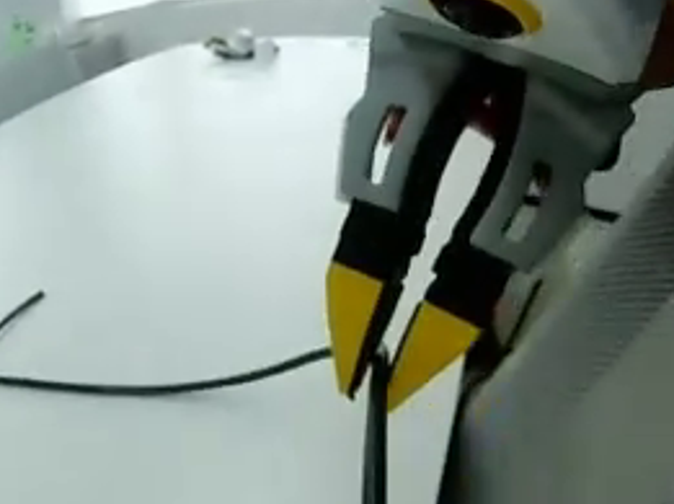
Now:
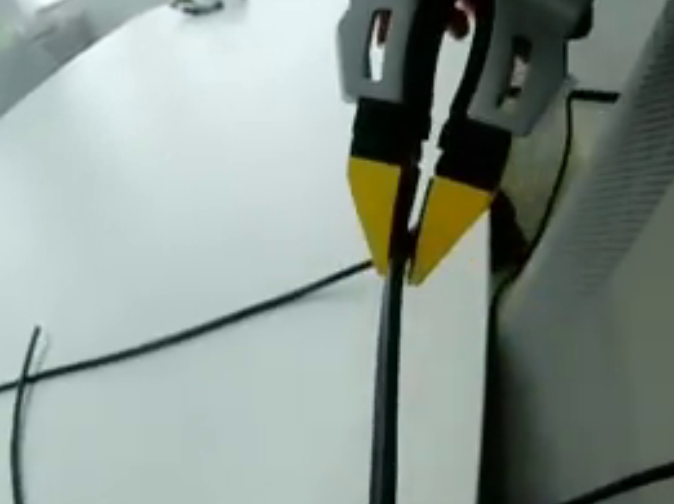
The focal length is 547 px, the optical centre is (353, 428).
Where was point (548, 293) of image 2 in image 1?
[520, 396]
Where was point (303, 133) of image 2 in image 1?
[303, 204]
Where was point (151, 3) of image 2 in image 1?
[186, 38]
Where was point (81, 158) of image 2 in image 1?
[82, 176]
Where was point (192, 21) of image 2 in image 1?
[221, 65]
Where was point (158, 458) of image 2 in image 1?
[90, 495]
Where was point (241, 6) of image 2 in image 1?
[271, 60]
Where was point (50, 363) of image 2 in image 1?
out of view
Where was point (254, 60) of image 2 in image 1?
[271, 117]
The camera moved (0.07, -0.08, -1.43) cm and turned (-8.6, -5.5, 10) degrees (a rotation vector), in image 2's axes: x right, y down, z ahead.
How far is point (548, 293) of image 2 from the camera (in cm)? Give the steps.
In image 1: (520, 396)
Lens distortion: too large to triangulate
Depth by eye ≈ 27.2 cm
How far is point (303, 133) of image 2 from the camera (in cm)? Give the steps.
In image 1: (303, 204)
Lens distortion: too large to triangulate
Depth by eye ≈ 52.0 cm
